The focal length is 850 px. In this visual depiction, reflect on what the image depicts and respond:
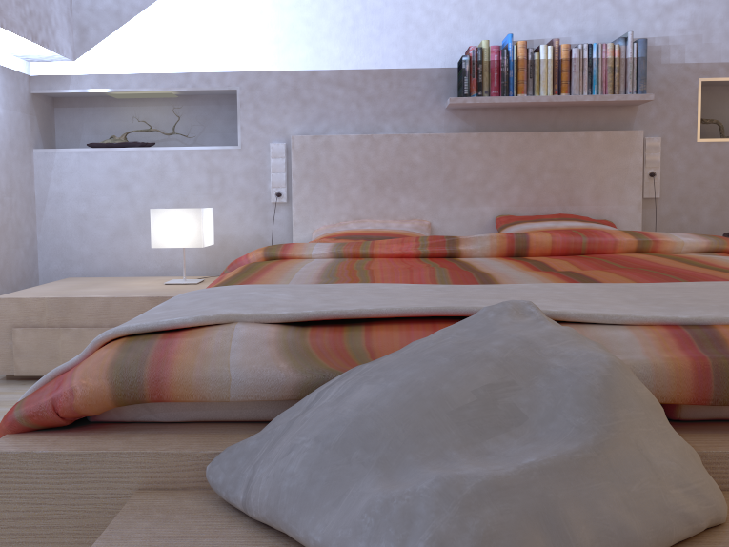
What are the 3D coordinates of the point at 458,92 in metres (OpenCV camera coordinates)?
(0.44, -0.85, 4.00)

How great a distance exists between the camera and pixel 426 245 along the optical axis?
302cm

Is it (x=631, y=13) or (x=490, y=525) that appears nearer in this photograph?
(x=490, y=525)

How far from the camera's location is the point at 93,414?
1.22 metres

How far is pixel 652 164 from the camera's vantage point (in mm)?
4061

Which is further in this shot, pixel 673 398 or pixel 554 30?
pixel 554 30

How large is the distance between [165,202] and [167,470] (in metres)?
3.14

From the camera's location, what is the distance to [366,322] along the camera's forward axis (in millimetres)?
1375

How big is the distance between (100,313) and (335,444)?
2.47 metres

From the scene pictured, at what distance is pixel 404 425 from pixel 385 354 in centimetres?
27

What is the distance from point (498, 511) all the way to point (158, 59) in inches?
144

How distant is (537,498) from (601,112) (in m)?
3.50

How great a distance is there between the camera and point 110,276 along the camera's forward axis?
13.6 ft

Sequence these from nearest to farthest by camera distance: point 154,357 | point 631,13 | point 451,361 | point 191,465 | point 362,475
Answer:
point 362,475 → point 451,361 → point 191,465 → point 154,357 → point 631,13

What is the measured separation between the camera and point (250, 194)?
13.5 feet

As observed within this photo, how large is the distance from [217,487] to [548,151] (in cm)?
321

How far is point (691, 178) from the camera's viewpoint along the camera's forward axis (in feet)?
13.4

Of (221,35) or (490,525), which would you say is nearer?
(490,525)

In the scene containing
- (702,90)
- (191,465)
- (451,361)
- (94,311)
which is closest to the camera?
(451,361)

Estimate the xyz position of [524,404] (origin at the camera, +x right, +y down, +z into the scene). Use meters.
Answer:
(0.19, 0.15, 0.99)

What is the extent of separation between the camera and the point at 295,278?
2.18 meters

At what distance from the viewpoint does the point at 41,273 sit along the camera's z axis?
416 cm

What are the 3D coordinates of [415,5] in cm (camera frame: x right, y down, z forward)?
(24, -128, 403)
